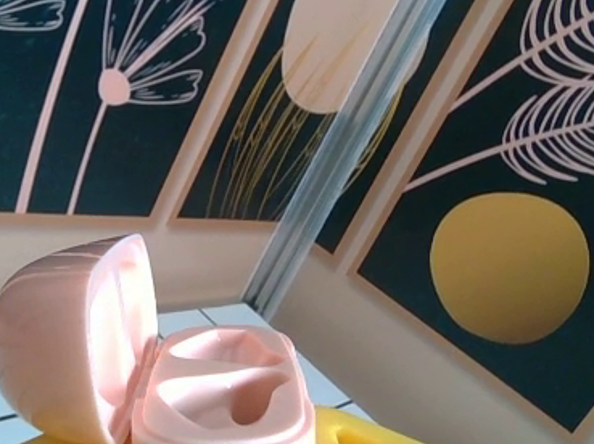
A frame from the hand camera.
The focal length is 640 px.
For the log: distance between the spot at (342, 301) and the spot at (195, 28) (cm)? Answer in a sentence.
The actual distance between the spot at (342, 301) and the spot at (195, 28) is close to 44.5 cm.

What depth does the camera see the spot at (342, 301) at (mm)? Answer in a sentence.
Measured from the camera, the spot at (342, 301) is 889 mm away.

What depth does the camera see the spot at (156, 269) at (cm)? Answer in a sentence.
The distance from the camera to the spot at (156, 269) is 74.9 cm.

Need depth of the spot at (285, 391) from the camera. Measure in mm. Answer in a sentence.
The spot at (285, 391) sits 77 mm from the camera.

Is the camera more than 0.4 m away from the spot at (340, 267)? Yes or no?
yes

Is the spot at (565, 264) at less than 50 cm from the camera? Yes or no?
no

